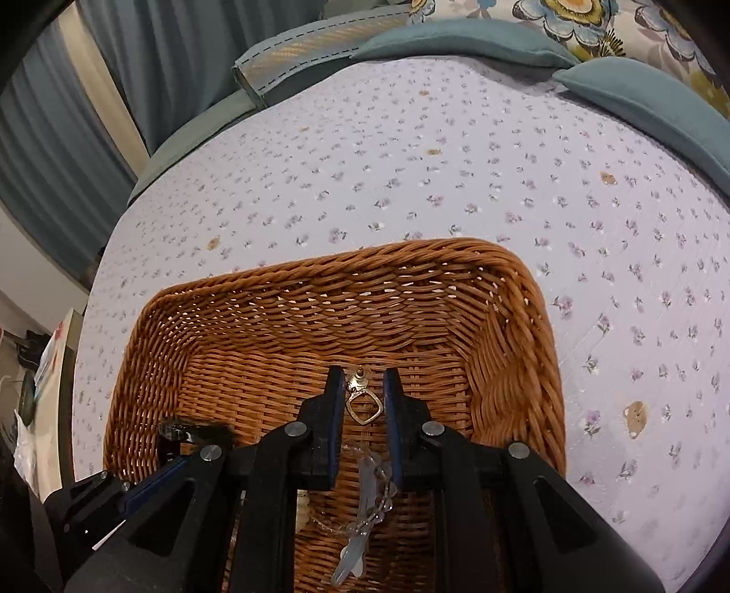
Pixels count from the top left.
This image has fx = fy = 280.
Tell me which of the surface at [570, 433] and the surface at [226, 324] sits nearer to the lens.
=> surface at [570, 433]
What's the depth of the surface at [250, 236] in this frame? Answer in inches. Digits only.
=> 11.2
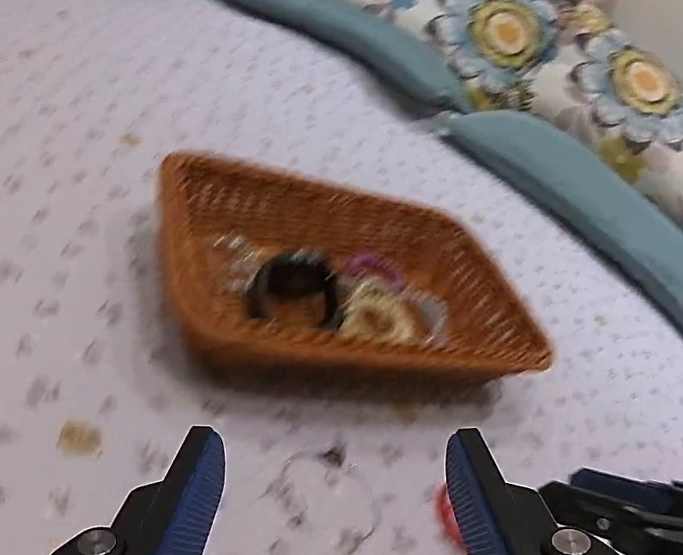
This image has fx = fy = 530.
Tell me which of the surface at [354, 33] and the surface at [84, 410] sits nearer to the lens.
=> surface at [84, 410]
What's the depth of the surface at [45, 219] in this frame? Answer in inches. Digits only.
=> 12.6
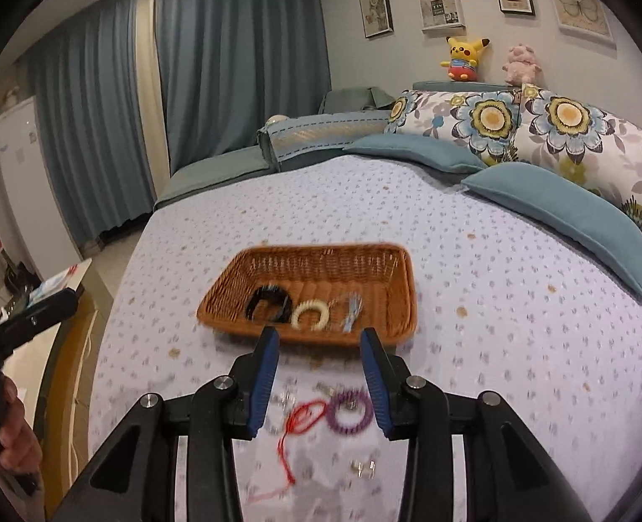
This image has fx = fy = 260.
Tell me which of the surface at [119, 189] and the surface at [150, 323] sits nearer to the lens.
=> surface at [150, 323]
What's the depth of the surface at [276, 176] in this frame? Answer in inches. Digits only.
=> 41.0
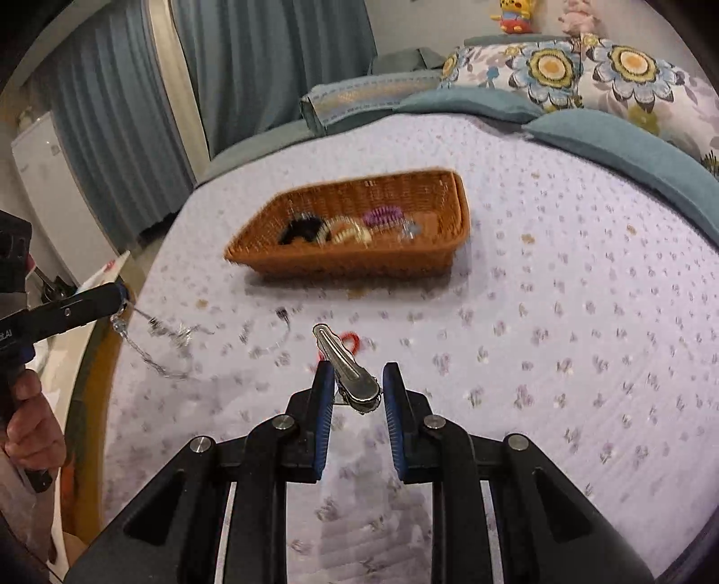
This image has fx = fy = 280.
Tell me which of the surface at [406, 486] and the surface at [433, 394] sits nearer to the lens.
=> surface at [406, 486]
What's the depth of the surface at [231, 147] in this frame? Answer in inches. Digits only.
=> 67.4
